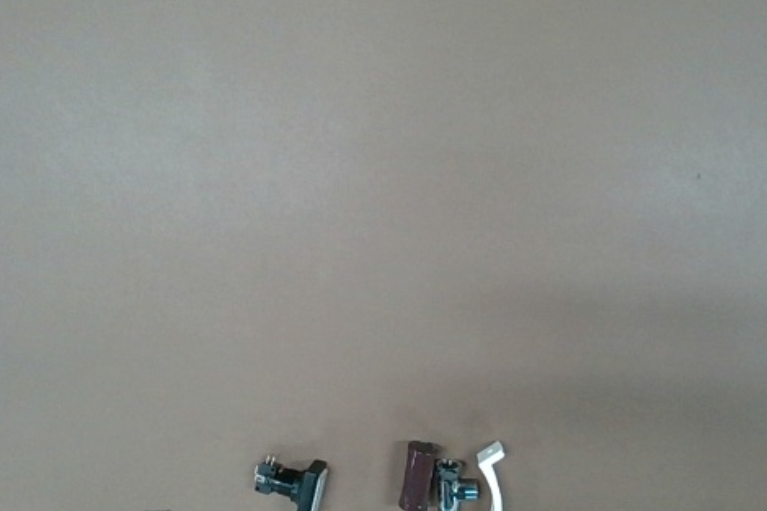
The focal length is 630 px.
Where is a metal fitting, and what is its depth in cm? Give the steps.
Location: (451, 490)
Opposite edges: (438, 491), (478, 491)
Size in pixels = 478 - 438 = 40 px
True size ≈ 3.9 cm
Distance from the camera = focal length · true size / size in pixels = 630 · 3.9 / 40 = 61.4 cm
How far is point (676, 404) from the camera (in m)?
0.60
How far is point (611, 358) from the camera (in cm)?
59.5
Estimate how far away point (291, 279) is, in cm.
57.9
